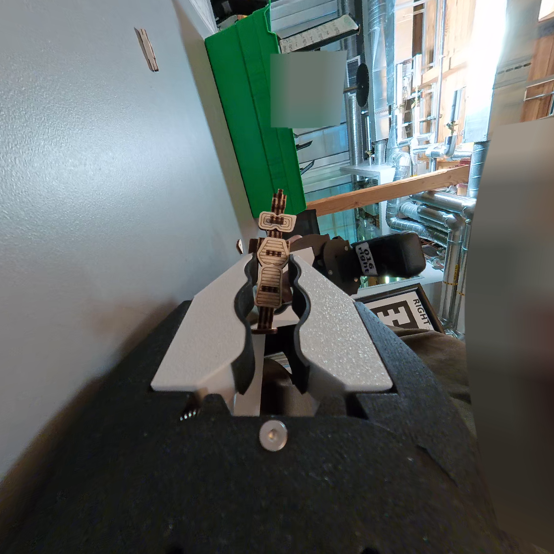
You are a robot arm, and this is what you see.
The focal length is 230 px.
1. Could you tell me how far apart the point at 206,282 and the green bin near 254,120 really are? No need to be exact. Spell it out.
Three hundred twenty-four millimetres
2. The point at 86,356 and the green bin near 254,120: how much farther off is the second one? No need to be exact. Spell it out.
Two hundred ninety-nine millimetres
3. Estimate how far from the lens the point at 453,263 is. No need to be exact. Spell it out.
Two thousand six hundred fifty-three millimetres
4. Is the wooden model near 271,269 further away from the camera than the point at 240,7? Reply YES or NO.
NO
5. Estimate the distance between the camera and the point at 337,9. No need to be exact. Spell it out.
Four thousand six hundred fifty-seven millimetres
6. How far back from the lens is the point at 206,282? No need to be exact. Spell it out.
One hundred seventy-four millimetres
